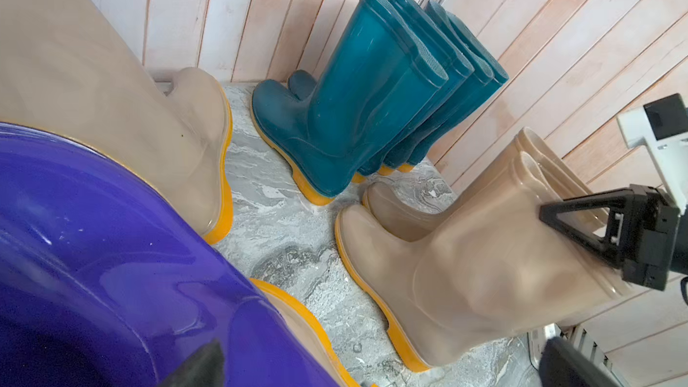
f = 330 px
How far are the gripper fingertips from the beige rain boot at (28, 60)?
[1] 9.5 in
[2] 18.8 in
[1] 9.5 in

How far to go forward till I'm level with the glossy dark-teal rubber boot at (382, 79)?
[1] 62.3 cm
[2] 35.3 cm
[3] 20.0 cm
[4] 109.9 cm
[2] 35.3 cm

